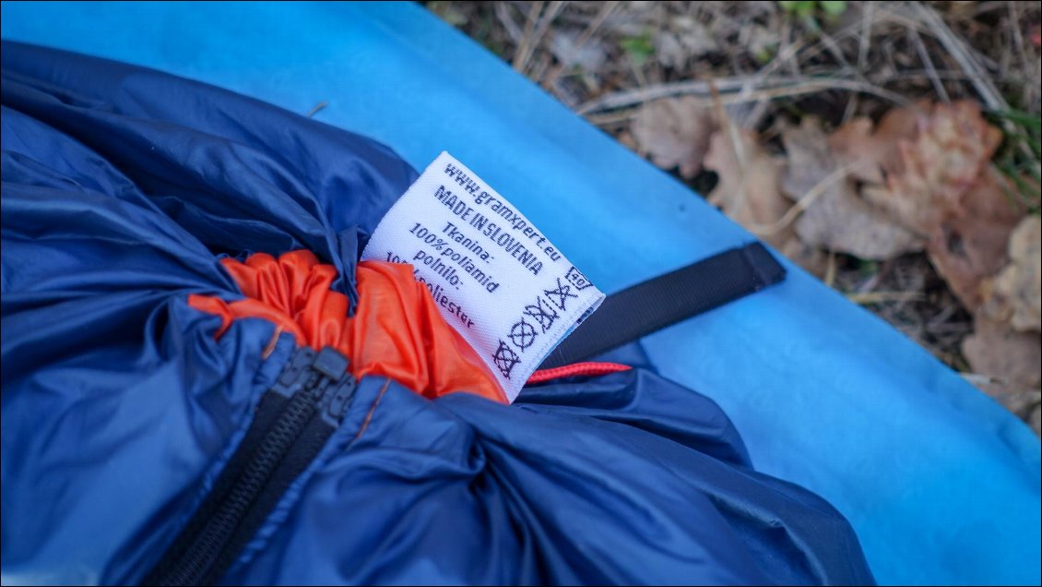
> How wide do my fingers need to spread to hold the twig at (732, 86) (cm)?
0.4 centimetres
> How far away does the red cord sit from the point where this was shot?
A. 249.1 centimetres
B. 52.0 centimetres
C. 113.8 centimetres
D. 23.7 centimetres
D
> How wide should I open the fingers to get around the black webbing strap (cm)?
1.1 centimetres
